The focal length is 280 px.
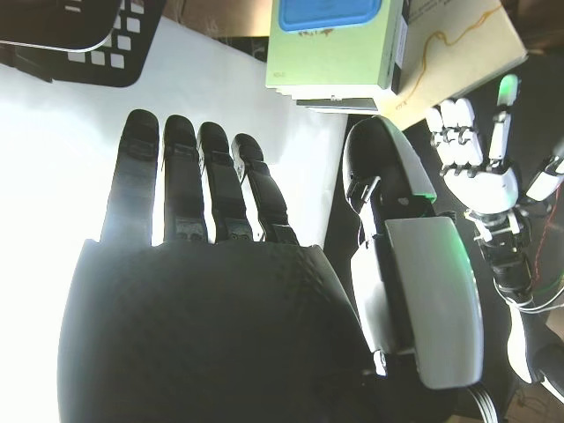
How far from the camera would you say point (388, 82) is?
36.6cm

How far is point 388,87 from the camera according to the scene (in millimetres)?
369
